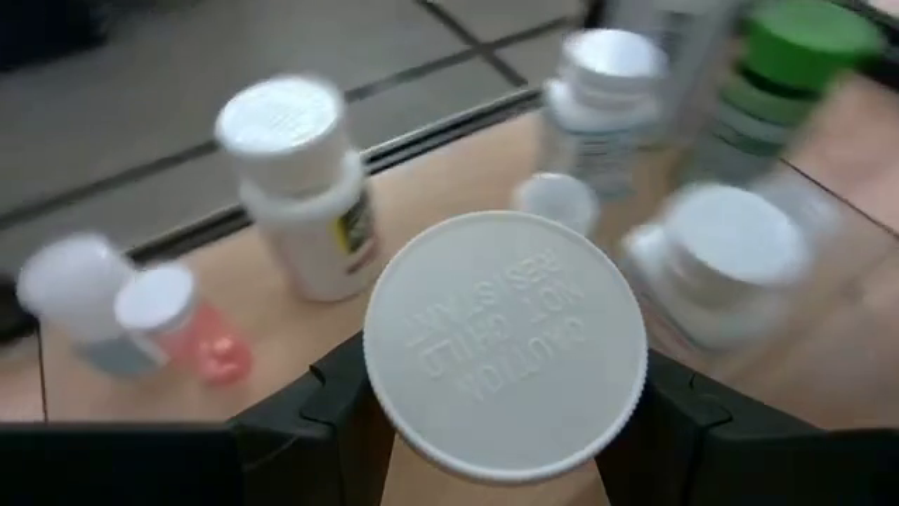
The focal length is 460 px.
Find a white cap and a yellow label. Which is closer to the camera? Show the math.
White cap: pixel (423, 423), depth ≈ 6.5 cm
Yellow label: pixel (350, 231), depth ≈ 19.5 cm
Comparison: 6.5 < 19.5
Closer: white cap
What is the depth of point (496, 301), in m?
0.073
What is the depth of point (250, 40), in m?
2.042
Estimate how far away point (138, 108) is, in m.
1.766
